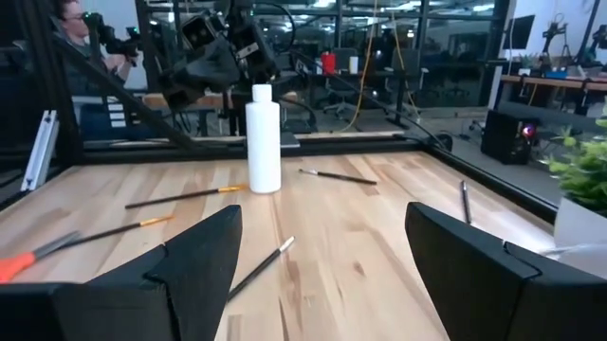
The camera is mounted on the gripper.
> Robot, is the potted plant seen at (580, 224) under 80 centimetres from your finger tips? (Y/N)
Y.
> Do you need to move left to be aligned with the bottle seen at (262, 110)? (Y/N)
Y.
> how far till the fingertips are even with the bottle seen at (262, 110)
Still 34.0 centimetres.
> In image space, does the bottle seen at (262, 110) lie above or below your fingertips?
In the image, the bottle seen at (262, 110) is above the fingertips.
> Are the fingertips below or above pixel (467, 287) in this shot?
The fingertips appear above pixel (467, 287) in the shot.
